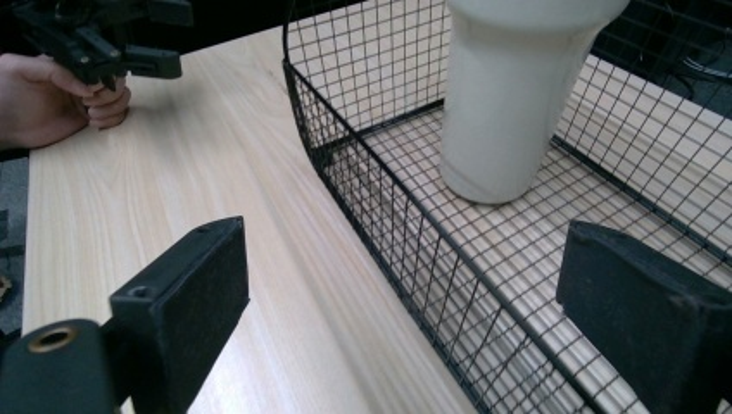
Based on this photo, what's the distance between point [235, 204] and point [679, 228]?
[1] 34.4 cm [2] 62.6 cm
1
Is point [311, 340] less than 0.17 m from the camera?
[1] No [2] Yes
1
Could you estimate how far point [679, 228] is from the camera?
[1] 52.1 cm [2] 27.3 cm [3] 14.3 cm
2
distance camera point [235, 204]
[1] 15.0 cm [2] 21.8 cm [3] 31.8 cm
3
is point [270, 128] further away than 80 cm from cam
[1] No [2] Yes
1
